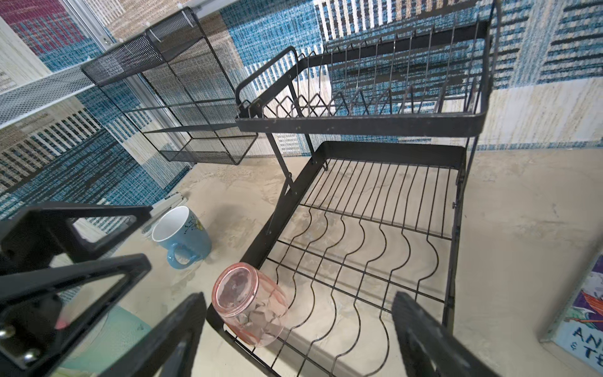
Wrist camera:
<question>Does the light-blue mug near 183,236 appear on the left or right relative to the tool tip?</question>
<answer>Left.</answer>
<question>Would moving the gripper 14 cm in its pointing direction leave it still before the light-blue mug near 183,236? (Y/N)</question>
<answer>Y.</answer>
<question>What depth does the camera see the translucent peach-pink cup near 250,303 at? (in cm)</question>
<answer>~26.1 cm.</answer>
